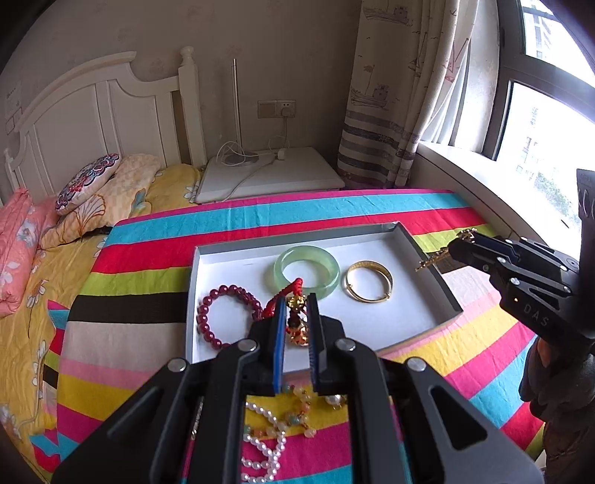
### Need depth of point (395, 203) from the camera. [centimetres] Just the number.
42.3

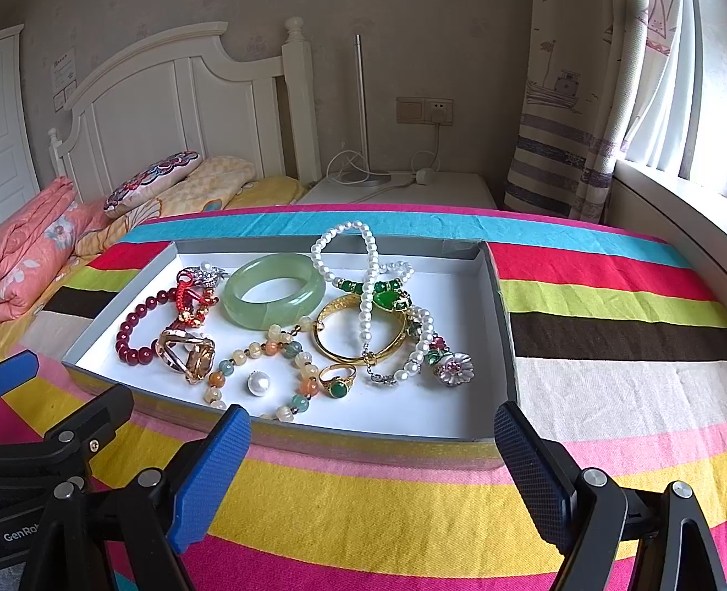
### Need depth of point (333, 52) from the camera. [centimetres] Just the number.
86.0

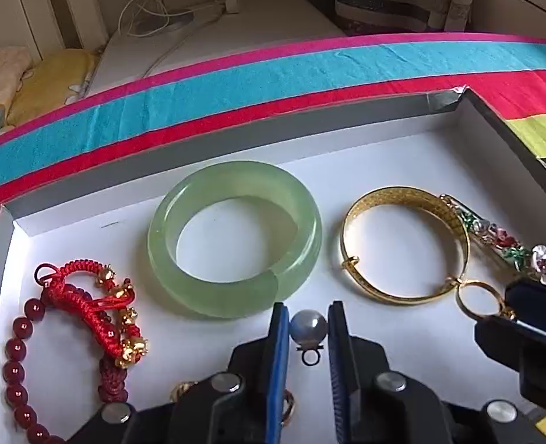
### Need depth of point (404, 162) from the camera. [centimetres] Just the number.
19.2

